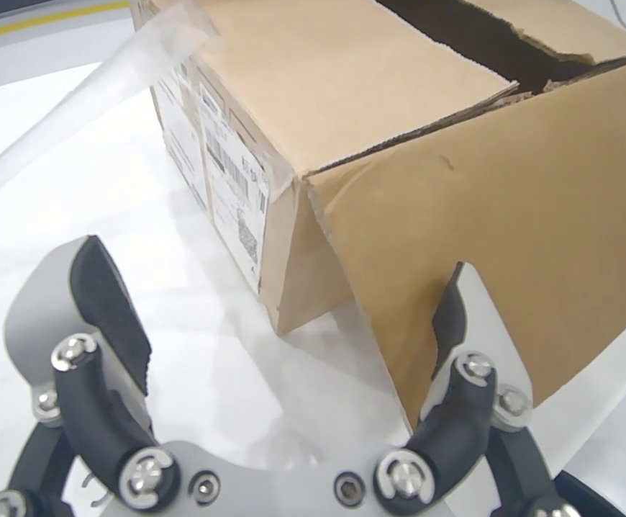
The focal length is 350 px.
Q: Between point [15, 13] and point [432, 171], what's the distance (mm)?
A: I get 2602 mm.
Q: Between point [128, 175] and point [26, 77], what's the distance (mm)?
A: I get 1684 mm.
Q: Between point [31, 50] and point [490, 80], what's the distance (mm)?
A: I get 2165 mm.
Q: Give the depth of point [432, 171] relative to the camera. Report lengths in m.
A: Estimated at 0.129 m.
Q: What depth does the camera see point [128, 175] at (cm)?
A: Depth: 31.4 cm.
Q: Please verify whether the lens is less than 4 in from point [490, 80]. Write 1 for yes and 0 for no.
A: 0
